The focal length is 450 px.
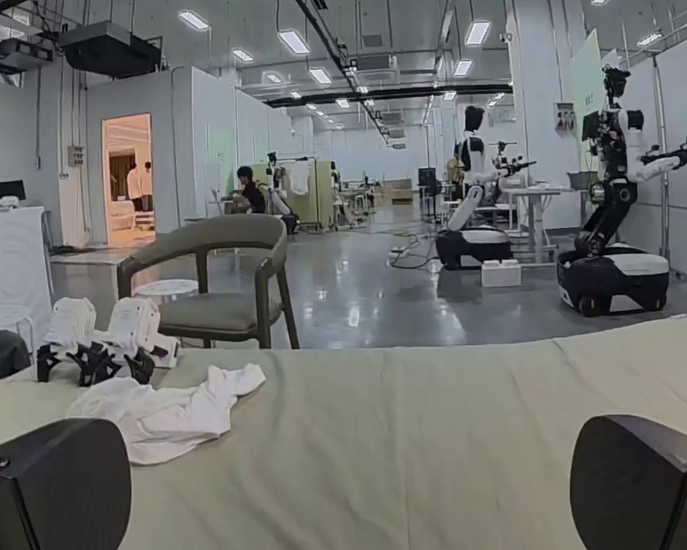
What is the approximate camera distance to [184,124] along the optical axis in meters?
6.69

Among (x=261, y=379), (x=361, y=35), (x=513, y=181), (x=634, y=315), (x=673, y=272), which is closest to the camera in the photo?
(x=261, y=379)

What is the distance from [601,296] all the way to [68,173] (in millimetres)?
7821

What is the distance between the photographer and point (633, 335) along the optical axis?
0.92 meters

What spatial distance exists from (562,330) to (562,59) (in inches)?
183.98

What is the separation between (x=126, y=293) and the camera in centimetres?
154.1

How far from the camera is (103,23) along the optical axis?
5.28 m

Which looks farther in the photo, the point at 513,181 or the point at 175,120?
the point at 175,120

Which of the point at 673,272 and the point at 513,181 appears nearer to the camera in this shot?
the point at 673,272

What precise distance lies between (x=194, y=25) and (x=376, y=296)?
20.506 ft

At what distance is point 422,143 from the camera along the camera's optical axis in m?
7.41

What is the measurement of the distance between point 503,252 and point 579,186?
0.91 meters

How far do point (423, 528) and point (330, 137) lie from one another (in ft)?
25.58

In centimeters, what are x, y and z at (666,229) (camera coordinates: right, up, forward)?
(260.1, 27.9, 301.6)

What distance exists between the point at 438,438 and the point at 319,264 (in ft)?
15.01

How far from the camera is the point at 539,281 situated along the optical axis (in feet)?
11.24

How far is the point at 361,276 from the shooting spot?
4382 mm

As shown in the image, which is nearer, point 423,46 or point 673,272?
point 673,272

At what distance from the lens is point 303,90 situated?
783.4cm

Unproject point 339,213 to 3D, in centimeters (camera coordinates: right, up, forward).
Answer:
(-6.8, 103.1, 751.4)

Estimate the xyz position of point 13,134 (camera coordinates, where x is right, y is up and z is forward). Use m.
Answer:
(-5.649, 2.172, 6.052)

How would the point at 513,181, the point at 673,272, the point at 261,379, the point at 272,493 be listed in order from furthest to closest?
the point at 513,181, the point at 673,272, the point at 261,379, the point at 272,493

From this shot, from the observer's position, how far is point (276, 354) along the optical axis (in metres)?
1.06
